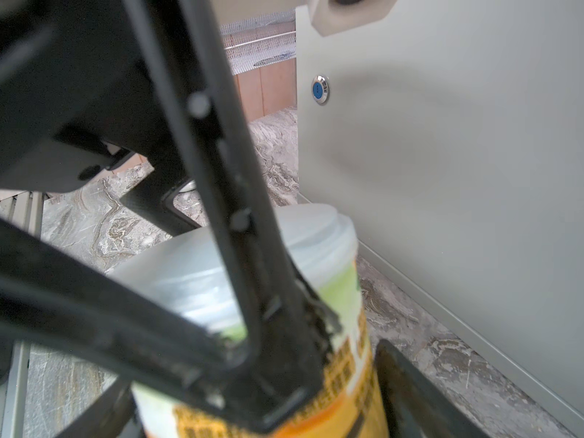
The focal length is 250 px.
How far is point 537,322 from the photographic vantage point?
195 millimetres

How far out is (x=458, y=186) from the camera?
19.7 cm

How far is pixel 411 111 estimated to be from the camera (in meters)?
0.20

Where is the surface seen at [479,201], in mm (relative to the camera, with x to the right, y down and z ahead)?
(132, -12, 190)

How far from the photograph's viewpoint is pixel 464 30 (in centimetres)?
15.6

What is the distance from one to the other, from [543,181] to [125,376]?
0.21 metres

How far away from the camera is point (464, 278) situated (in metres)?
0.23

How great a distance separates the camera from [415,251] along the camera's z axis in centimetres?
25.6

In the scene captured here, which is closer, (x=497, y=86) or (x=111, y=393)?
(x=111, y=393)

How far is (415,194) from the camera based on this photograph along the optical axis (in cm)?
22.9

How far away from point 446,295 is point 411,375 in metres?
0.20

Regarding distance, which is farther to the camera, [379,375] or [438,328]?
[438,328]

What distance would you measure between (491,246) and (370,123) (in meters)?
0.13

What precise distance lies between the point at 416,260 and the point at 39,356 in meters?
0.41

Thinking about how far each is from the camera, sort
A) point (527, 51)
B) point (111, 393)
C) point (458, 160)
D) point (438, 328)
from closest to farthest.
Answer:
point (111, 393) → point (527, 51) → point (458, 160) → point (438, 328)

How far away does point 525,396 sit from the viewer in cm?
22.6

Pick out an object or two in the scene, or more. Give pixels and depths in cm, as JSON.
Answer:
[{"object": "lock", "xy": [320, 88], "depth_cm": 26.2}]

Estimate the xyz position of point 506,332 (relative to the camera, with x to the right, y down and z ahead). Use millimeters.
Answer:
(170, 84, 217)
